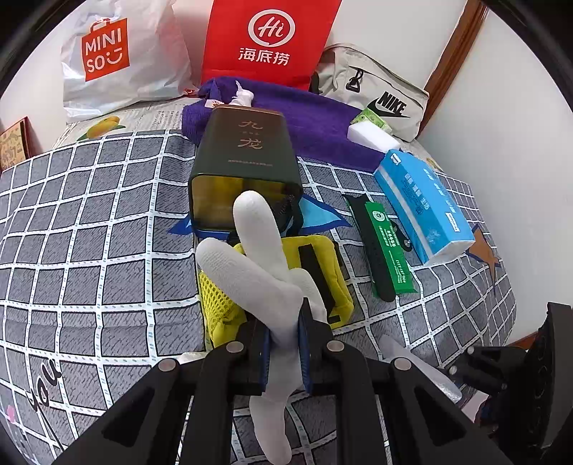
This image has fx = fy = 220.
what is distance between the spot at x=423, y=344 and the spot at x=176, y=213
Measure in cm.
Straight line: 27 centimeters.
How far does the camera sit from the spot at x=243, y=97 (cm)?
30 centimeters, roughly.
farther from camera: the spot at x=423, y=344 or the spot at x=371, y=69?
It's the spot at x=371, y=69.
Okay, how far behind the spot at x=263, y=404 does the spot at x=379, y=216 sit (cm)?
That's about 15 centimeters.
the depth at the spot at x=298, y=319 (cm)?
About 10 centimeters from the camera.
